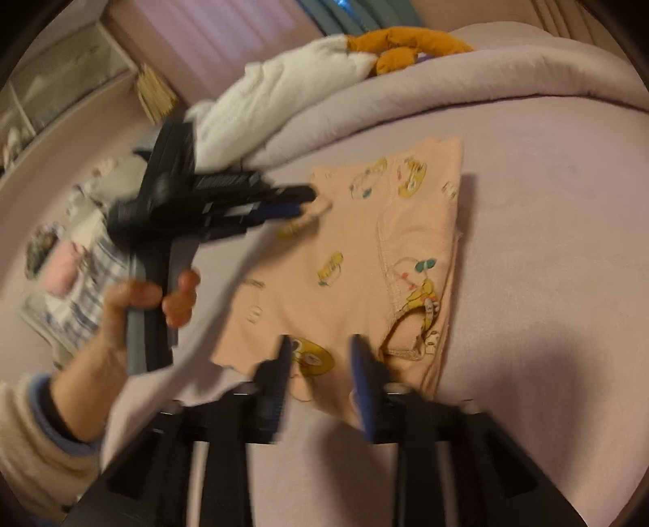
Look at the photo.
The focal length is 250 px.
Input: The pillow @ (284, 101) is how far from the camera? A rough figure will do.
Output: The depth is 16 in.
Input: depth of the spot at (178, 268)
A rough figure will do.
Output: 7 in or so.
Input: Next: the folded garment @ (356, 251) or the spot at (396, 322), which is closer to the camera?
Output: The spot at (396, 322) is the nearer one.
Input: In terms of distance from the camera, does the duvet @ (445, 89) exceed the spot at (497, 183)?
Output: yes
Input: Which is the more faraway one, the spot at (483, 291) or the spot at (319, 151)?
Output: The spot at (319, 151) is farther.
